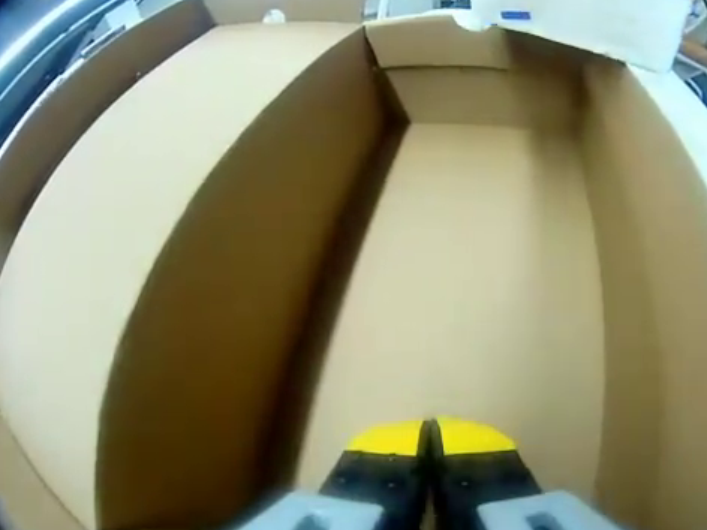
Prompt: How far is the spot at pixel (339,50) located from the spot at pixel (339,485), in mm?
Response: Around 204 millimeters, point to point.

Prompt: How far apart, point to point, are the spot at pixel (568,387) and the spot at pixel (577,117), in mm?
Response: The distance is about 182 millimeters.

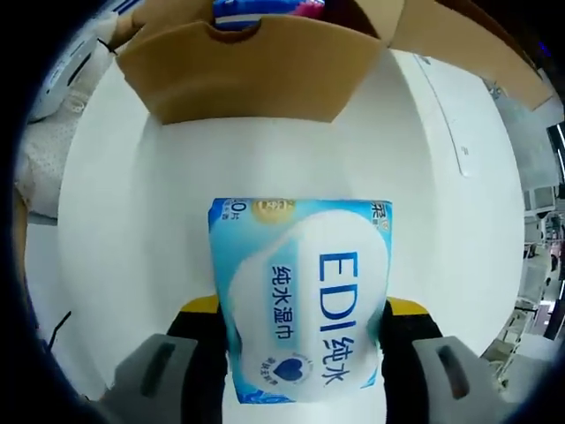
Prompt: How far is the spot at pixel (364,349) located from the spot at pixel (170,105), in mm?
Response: Around 202 millimeters, point to point.

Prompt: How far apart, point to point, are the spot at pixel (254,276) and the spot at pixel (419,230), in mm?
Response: The distance is about 163 millimeters.

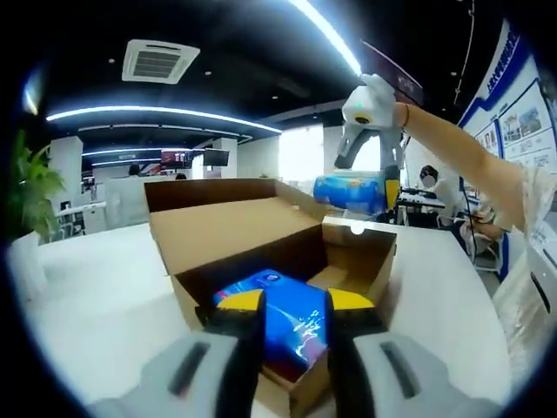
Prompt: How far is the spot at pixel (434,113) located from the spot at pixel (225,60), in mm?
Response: Around 4517 millimeters, point to point.

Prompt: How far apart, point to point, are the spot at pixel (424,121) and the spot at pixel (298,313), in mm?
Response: The distance is about 368 millimeters.

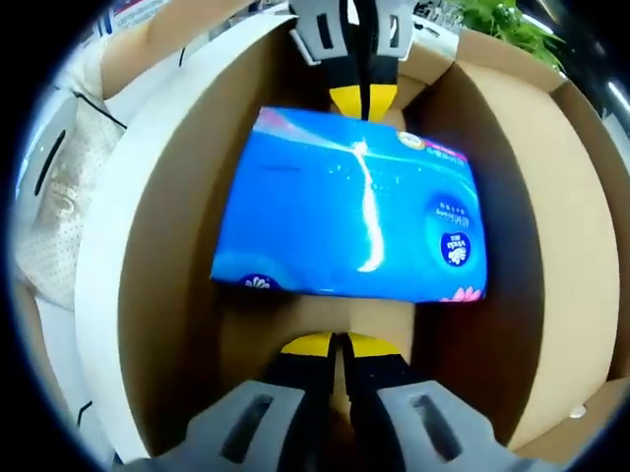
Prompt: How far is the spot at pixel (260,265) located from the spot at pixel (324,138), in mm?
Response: Around 64 millimeters, point to point.

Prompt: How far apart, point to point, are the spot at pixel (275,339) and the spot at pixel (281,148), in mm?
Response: The distance is about 106 millimeters.

